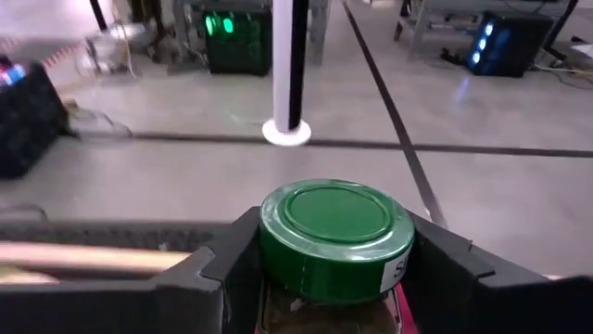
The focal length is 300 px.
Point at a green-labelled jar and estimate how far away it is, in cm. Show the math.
Pixel: (336, 228)
Edges: (260, 242), (412, 242)
Size in the image = 412 - 260 = 152 px
Real size: about 4.1 cm
Depth = focal length * real size / size in the image = 300 * 4.1 / 152 = 8.1 cm
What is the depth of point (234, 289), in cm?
6.8
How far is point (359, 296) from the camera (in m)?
0.08
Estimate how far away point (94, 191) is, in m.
1.44
